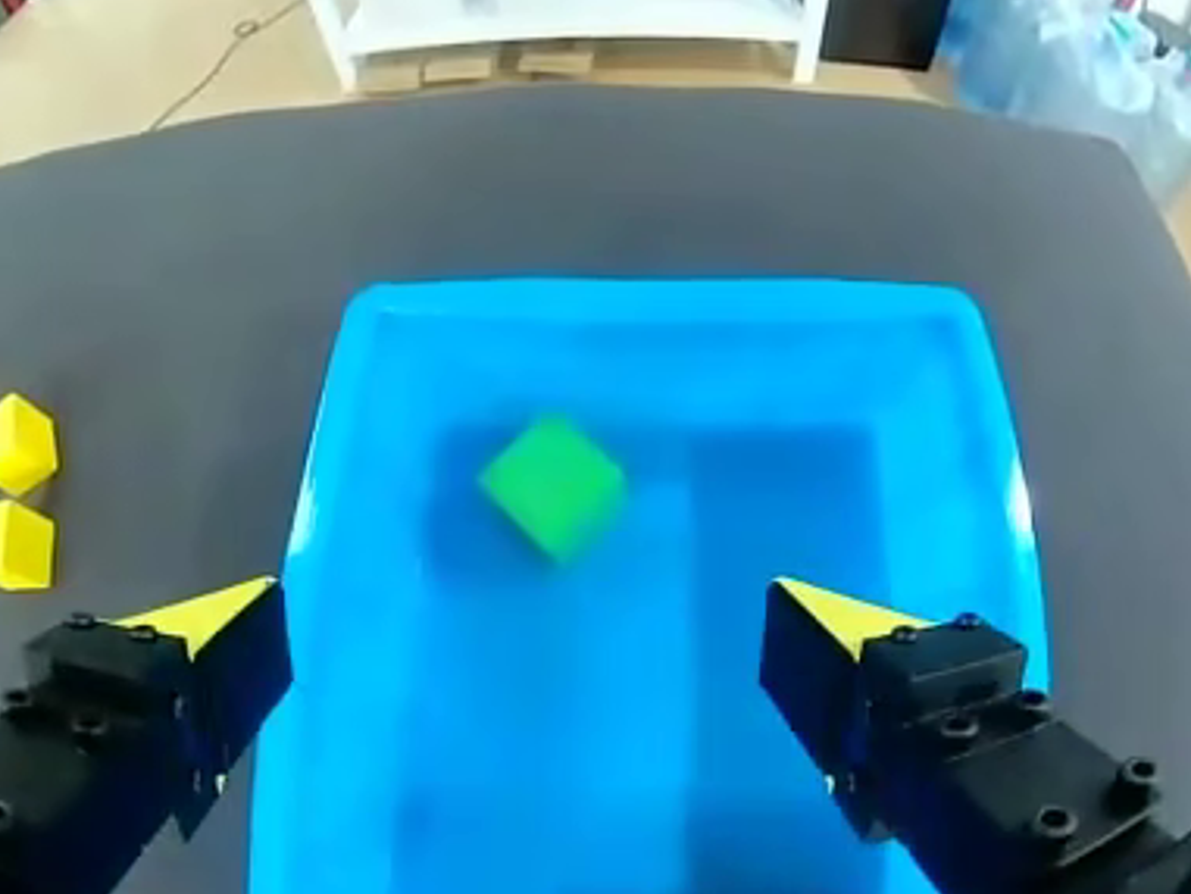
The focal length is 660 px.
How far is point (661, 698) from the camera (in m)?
0.17
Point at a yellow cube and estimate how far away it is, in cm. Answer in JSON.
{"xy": [10, 539], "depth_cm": 19.1}
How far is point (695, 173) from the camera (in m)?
0.28
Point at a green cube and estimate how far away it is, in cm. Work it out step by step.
Pixel: (561, 489)
Edge pixels: (518, 524), (595, 447)
Size in pixels = sqrt((595 - 518)^2 + (524 - 447)^2) = 109 px
Actual size: about 3.1 cm
Depth = focal length * actual size / size in pixels = 660 * 3.1 / 109 = 18.8 cm
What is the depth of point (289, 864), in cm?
10.4
